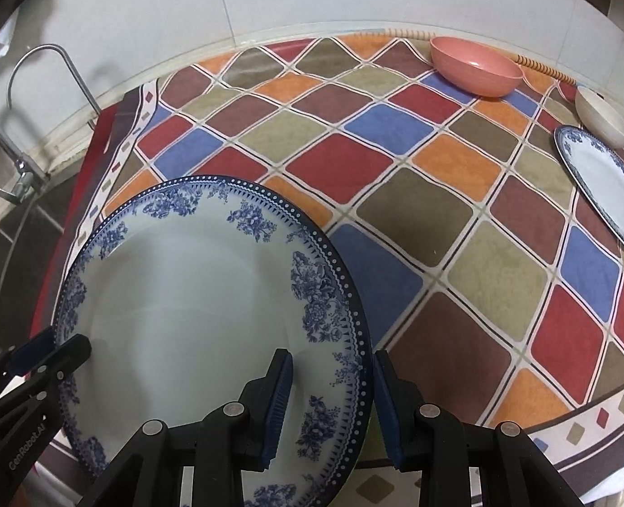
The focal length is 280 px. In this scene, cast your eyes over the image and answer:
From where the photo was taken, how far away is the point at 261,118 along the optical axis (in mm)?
261

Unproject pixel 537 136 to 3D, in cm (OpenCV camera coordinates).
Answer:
(25.2, -14.5, 22.1)

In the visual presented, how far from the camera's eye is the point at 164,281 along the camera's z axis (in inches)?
5.57

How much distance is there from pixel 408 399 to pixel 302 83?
0.33m

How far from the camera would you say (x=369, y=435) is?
0.12 metres

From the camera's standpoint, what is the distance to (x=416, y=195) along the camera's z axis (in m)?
0.19

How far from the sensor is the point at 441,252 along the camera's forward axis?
0.532ft

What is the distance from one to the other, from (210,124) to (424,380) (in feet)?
1.01

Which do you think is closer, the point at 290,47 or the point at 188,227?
the point at 188,227

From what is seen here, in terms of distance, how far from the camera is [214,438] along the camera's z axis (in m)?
0.06

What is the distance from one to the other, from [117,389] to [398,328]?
6.54 inches

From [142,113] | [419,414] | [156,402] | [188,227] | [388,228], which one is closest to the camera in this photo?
[419,414]

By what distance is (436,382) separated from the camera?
125mm

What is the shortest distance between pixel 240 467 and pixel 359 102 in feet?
0.99

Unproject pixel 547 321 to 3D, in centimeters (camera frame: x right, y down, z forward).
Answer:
(15.2, 4.0, 12.9)

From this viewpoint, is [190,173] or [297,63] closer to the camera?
[190,173]

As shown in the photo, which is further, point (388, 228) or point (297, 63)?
point (297, 63)

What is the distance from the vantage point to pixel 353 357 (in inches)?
4.09

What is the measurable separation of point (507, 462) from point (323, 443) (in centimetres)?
7.1

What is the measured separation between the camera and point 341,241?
0.573ft

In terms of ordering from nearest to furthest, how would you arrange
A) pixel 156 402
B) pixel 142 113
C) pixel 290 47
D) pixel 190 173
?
1. pixel 156 402
2. pixel 190 173
3. pixel 290 47
4. pixel 142 113

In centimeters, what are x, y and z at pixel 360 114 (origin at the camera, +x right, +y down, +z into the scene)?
(4.5, -13.6, 24.5)

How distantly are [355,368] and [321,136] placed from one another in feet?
0.65
